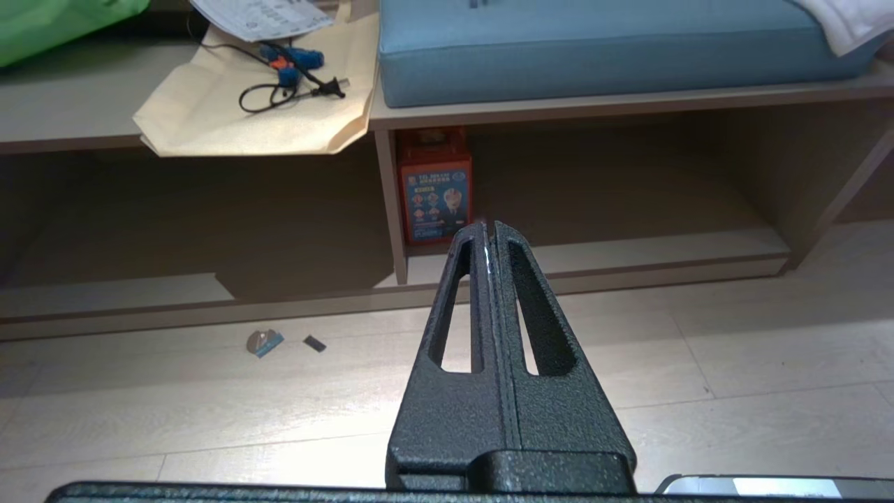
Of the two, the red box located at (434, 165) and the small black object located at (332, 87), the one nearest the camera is the small black object.
